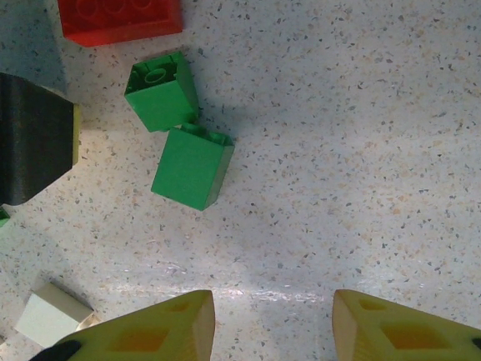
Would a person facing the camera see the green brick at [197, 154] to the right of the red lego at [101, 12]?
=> no
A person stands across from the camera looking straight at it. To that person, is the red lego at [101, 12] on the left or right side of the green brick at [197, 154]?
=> right
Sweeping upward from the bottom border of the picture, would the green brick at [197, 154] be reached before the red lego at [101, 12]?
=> yes
